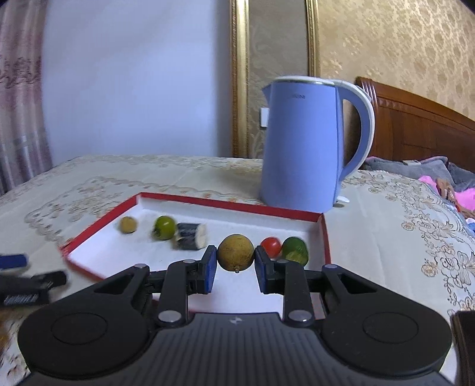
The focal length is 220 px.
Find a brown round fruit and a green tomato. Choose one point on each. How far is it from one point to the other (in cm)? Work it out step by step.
Brown round fruit: at (236, 248), depth: about 13.2 cm
Green tomato: at (165, 225), depth: about 29.5 cm
Difference across the image: about 9.8 cm
Depth difference = 29.5 - 13.2 = 16.3 cm
Total distance = sqrt(difference across the image^2 + depth difference^2) = sqrt(9.8^2 + 16.3^2) = 19.0 cm
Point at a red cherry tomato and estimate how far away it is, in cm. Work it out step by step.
Position in the image: (272, 246)
Edges: (266, 237), (278, 255)
Span in the image = sqrt((278 - 266)^2 + (255 - 237)^2) = 22 px
Physical span: about 2.6 cm
Depth = focal length * physical span / span in the image = 220 * 2.6 / 22 = 26.0 cm
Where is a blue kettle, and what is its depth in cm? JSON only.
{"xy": [304, 170], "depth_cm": 34.9}
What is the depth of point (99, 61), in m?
0.888
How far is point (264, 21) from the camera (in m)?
0.770
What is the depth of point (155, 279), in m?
0.087
